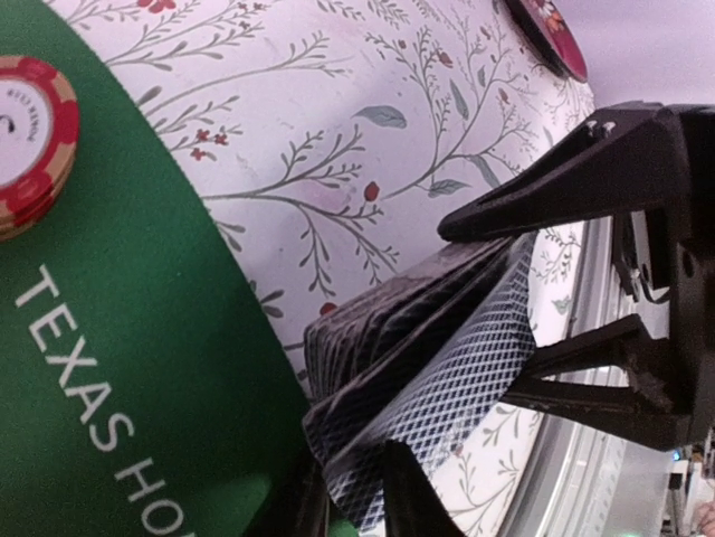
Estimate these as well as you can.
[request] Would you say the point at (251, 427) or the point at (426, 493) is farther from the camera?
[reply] The point at (251, 427).
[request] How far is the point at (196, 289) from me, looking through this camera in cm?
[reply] About 9 centimetres.
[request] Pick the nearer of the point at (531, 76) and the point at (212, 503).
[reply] The point at (212, 503).
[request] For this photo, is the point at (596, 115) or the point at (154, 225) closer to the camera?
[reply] The point at (154, 225).
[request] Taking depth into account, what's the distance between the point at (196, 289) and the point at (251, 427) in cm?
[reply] About 4 centimetres.
